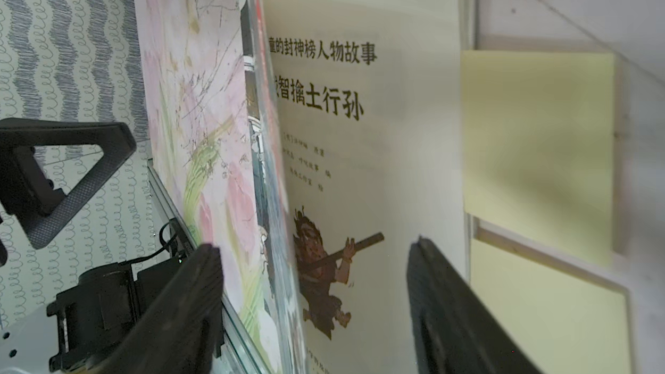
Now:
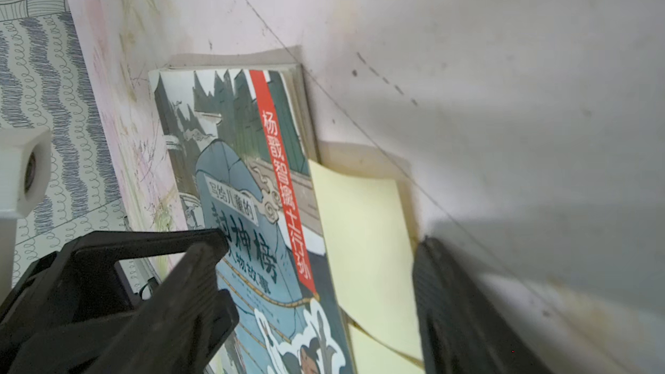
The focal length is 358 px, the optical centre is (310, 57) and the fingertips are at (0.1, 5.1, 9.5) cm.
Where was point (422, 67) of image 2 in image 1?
out of view
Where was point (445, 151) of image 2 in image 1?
out of view
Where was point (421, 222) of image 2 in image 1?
[631, 113]
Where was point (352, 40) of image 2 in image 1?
out of view
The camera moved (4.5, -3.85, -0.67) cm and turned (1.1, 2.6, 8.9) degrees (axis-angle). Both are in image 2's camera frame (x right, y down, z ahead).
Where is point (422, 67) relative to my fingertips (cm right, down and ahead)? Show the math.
Match in image 1: out of view, so can't triangulate
Depth: about 8.5 cm
Right of the camera = (x - centre x) * depth / focal length = (422 - 310) * 8.5 / 358 = 2.7 cm
Down from the camera = (y - centre y) * depth / focal length = (67 - 57) * 8.5 / 358 = 0.2 cm
Offset = (right, down, depth) - fingertips = (2.7, 0.2, 8.5) - (0.1, 5.1, 9.5) = (2.6, -4.9, -1.0) cm
Is that point where the fingertips would close? no
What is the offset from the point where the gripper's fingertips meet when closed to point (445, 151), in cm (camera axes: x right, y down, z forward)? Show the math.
Match in image 1: out of view, so can't triangulate
Depth: about 8.5 cm
Right of the camera = (x - centre x) * depth / focal length = (445 - 310) * 8.5 / 358 = 3.2 cm
Down from the camera = (y - centre y) * depth / focal length = (151 - 57) * 8.5 / 358 = 2.2 cm
Offset = (right, down, depth) - fingertips = (3.2, 2.2, 8.5) - (0.1, 5.1, 9.5) = (3.1, -2.9, -1.0) cm
Is that point where the fingertips would close? no
